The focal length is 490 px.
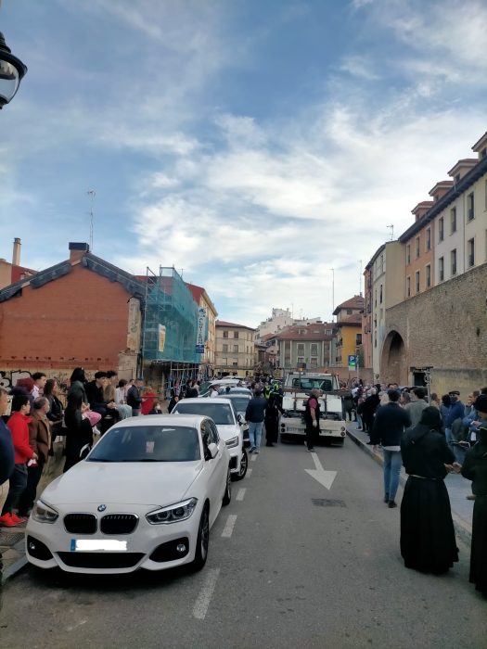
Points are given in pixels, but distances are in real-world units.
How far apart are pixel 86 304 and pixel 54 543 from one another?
2515cm

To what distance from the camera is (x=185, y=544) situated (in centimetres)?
477

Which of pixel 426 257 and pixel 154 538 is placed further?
pixel 426 257

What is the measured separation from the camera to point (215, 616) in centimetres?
414

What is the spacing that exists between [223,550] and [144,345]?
73.6 ft

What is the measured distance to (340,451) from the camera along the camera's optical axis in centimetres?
1452

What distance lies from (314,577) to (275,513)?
7.97 ft

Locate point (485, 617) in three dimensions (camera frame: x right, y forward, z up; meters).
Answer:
(2.12, 4.28, -2.57)

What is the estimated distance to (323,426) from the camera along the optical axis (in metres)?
15.3

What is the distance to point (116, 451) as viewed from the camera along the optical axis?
6168 millimetres

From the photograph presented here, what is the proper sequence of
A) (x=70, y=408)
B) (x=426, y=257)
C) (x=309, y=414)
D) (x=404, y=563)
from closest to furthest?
(x=404, y=563), (x=70, y=408), (x=309, y=414), (x=426, y=257)

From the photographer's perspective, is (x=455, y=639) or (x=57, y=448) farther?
(x=57, y=448)

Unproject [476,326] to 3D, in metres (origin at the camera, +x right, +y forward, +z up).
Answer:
(10.10, 21.14, -0.10)

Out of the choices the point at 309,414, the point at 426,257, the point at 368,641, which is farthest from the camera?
the point at 426,257

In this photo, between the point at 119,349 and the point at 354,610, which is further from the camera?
the point at 119,349

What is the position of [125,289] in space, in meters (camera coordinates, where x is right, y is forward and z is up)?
(-6.90, 28.53, 2.04)

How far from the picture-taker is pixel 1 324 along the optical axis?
28125mm

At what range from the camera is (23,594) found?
14.8ft

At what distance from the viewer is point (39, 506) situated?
4934 mm

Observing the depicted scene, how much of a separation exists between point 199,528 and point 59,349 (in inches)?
996

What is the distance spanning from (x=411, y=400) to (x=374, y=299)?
42.6 metres

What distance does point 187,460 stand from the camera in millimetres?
5996

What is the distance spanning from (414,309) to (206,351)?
39.3 meters
